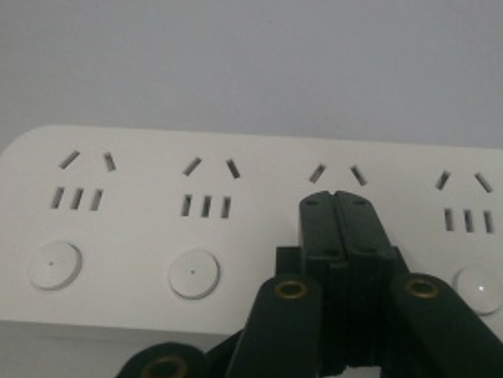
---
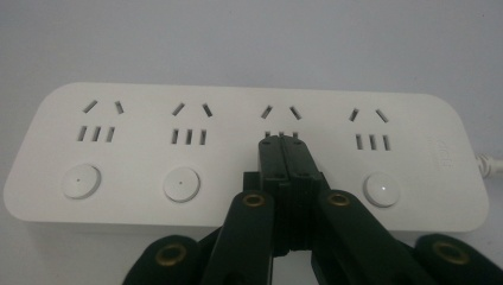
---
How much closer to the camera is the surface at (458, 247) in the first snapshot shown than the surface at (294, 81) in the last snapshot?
5.5 cm

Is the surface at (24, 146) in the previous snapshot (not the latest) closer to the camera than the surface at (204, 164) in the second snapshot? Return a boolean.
false

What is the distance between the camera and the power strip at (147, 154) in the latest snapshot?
11.3 cm

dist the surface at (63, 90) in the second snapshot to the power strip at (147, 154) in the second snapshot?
5.8 cm

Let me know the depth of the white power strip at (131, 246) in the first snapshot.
12.5 cm

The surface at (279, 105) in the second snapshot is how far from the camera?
12.5 cm

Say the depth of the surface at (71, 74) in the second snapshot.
16.9 cm

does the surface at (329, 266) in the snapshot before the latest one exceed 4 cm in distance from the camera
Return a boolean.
true

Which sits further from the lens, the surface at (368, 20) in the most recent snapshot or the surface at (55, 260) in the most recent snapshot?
the surface at (368, 20) in the most recent snapshot

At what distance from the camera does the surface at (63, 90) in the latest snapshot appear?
12.6 cm

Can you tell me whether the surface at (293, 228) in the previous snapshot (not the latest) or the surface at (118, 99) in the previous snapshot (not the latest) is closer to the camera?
the surface at (293, 228) in the previous snapshot (not the latest)

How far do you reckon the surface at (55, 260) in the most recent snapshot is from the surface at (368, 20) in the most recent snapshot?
24.6 cm

